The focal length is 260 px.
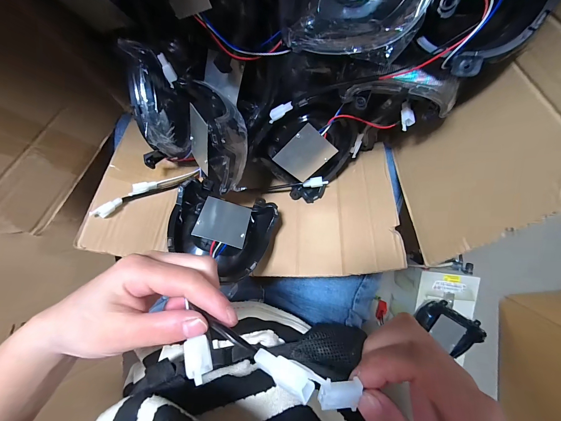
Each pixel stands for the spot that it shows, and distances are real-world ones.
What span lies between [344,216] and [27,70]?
1.411ft

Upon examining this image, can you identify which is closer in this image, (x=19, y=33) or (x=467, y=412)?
(x=467, y=412)

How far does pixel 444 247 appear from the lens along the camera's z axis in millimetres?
287

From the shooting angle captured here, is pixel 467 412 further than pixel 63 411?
No

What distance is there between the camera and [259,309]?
1.118ft

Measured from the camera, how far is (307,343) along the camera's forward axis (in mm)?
307

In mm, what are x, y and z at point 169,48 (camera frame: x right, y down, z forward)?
(-162, -237, 381)

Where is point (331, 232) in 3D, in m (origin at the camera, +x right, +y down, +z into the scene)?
(0.075, 0.032, 0.384)

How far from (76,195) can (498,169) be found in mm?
521

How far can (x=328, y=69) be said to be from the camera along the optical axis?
0.336 metres

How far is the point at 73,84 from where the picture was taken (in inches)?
13.31

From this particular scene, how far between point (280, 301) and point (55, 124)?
375 mm

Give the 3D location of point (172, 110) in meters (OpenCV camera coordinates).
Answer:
(-0.144, -0.134, 0.347)

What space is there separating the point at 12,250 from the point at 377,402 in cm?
42.1

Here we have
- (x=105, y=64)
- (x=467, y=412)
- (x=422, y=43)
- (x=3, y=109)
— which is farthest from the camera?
(x=105, y=64)

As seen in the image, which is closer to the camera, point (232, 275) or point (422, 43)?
point (422, 43)

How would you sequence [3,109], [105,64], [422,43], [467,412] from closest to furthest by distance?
[467,412]
[422,43]
[3,109]
[105,64]

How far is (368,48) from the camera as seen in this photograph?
9.28 inches

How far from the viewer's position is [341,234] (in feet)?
1.231

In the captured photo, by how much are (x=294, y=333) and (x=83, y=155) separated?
361mm

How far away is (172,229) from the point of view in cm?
31.7

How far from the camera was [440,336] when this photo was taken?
0.611 metres

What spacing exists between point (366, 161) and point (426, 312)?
1.502 ft
